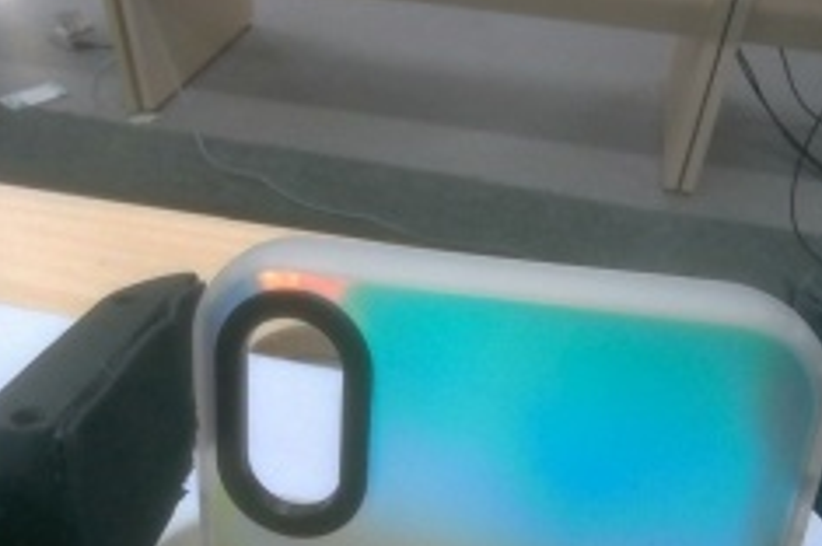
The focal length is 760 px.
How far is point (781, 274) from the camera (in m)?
1.365
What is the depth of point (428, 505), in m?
0.085
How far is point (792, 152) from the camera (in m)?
1.687
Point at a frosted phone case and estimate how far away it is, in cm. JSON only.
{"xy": [554, 537], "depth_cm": 8.5}
